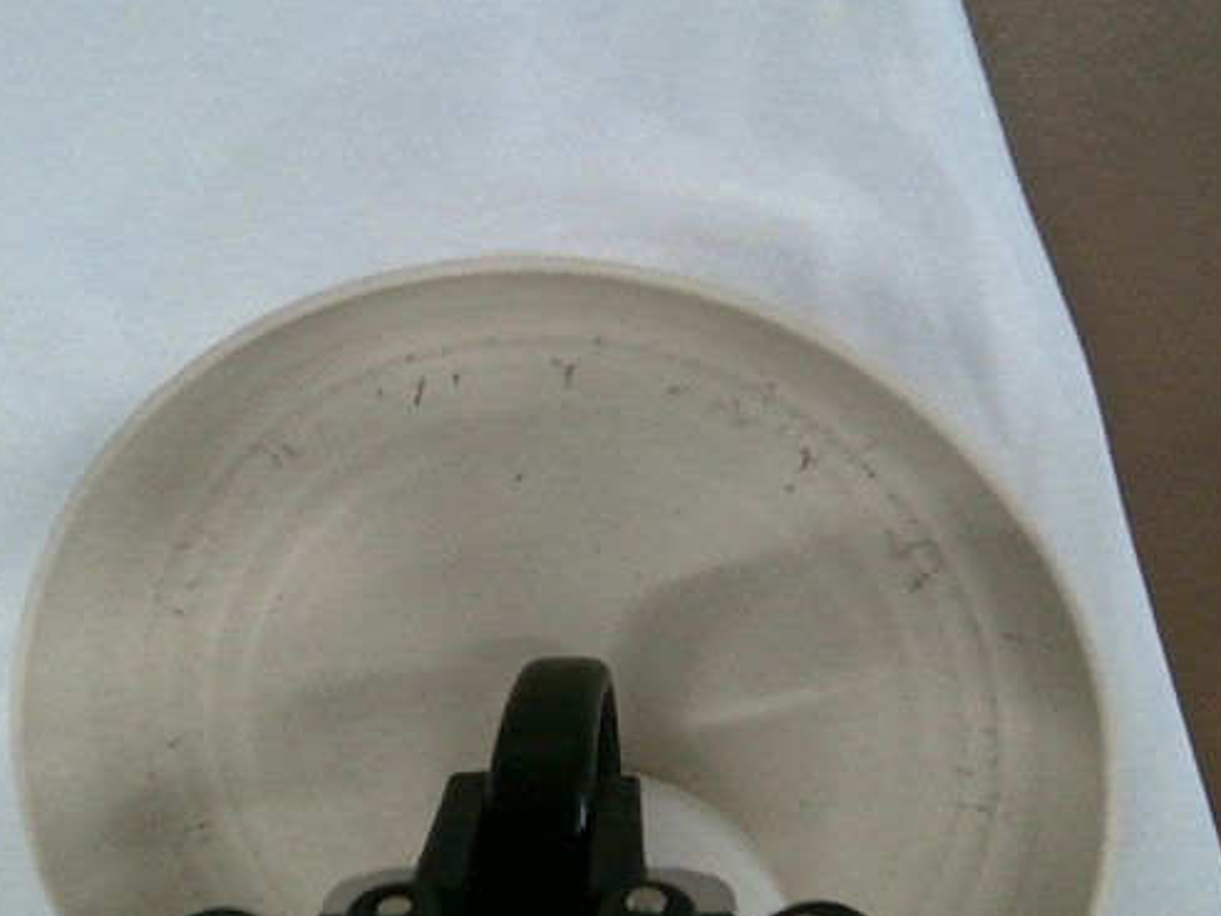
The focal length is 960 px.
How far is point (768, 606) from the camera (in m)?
0.20
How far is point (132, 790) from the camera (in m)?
0.22
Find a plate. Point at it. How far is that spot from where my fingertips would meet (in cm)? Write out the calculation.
Where the fingertips would meet: at (543, 827), depth ≈ 16.4 cm
Plate: at (433, 480), depth ≈ 20.5 cm
Ahead = object depth - fingertip depth = 20.5 - 16.4 = 4.1 cm
Right of the fingertips ≈ -2.6 cm
Down from the fingertips ≈ -5.9 cm
Straight-line distance = sqrt(ahead^2 + right^2 + down^2) = sqrt(4.1^2 + (-2.6)^2 + (-5.9)^2) = 7.6 cm
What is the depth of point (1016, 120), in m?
0.18
